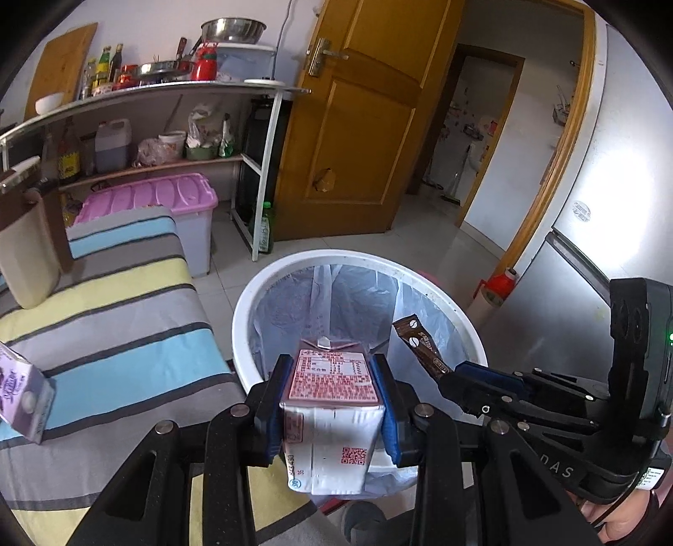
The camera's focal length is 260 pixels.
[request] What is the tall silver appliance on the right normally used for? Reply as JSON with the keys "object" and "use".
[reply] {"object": "refrigerator", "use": "keeping food and drinks cold"}
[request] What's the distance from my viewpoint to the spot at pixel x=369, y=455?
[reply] It's roughly 8.8 cm from the lens.
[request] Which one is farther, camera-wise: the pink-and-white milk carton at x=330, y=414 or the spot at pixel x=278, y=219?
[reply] The more distant is the spot at pixel x=278, y=219.
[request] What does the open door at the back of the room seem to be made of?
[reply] The door seems to be made of wood.
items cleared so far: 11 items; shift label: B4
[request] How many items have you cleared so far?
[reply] 11 items
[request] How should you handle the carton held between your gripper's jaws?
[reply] Grip gently, without crushing it.
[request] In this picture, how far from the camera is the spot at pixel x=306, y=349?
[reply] Maybe 12.0 cm.
